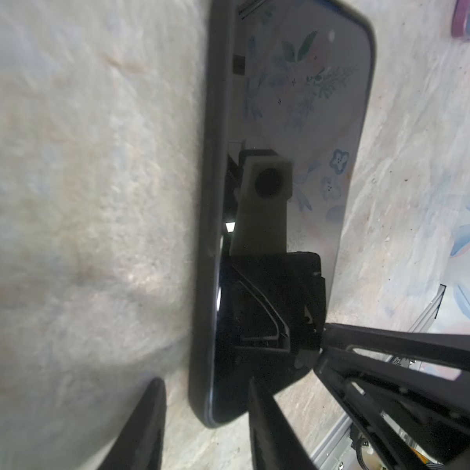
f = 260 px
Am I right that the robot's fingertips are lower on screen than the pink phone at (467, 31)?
yes
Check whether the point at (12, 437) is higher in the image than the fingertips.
no
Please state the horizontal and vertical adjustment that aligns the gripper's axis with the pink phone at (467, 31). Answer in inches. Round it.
right: 8; up: 5
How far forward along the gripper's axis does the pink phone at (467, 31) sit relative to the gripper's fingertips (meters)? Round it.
0.17
